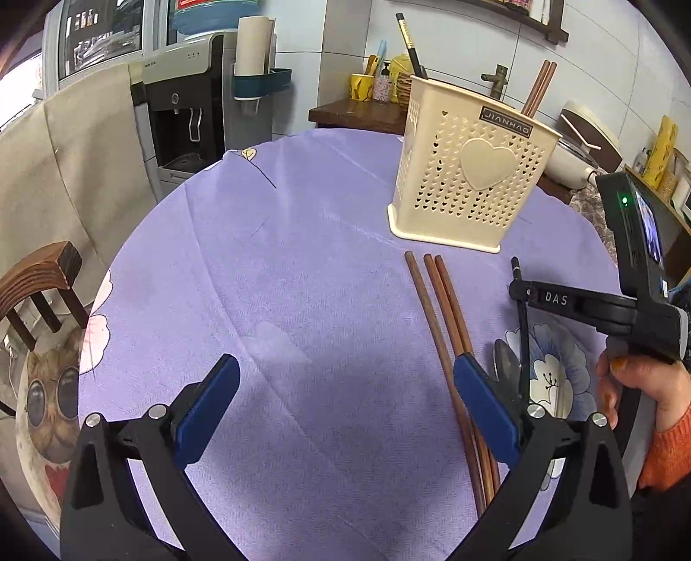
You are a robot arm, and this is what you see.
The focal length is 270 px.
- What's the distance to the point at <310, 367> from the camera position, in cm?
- About 16.2 cm.
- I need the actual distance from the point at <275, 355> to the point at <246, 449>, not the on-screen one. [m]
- About 0.064 m.
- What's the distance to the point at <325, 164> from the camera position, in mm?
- About 348 mm.
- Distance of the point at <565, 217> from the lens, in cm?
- About 36.0 cm.
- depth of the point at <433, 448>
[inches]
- About 5.1 in.
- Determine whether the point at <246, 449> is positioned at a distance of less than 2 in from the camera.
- No.
